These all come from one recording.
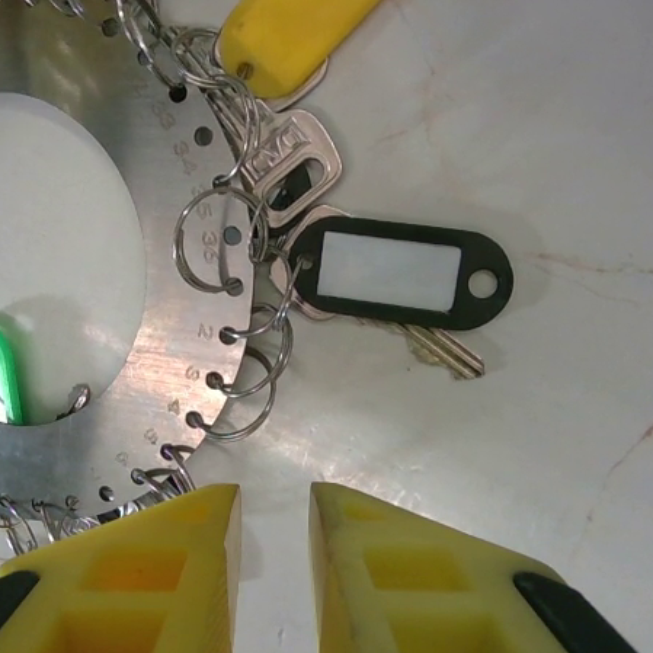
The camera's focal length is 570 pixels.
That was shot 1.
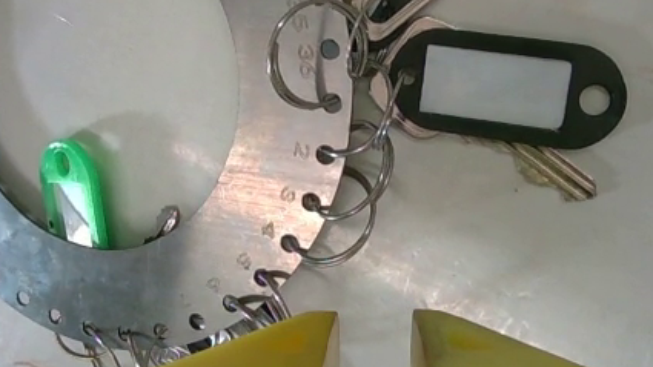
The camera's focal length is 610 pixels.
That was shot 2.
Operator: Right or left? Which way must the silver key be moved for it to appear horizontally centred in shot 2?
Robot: left
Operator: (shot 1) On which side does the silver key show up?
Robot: right
